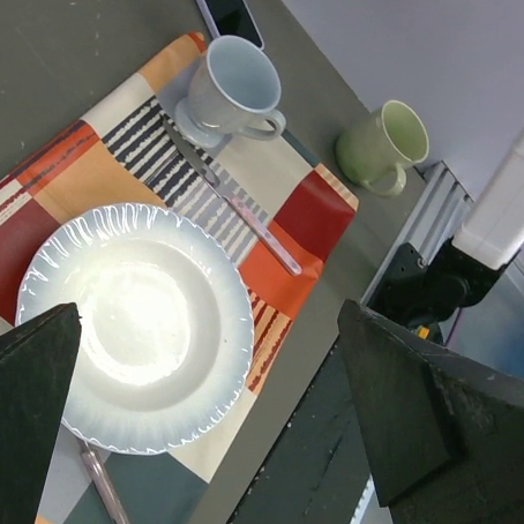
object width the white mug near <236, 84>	3.7 inches
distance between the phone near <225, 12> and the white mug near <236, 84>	6.9 inches
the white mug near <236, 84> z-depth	18.8 inches
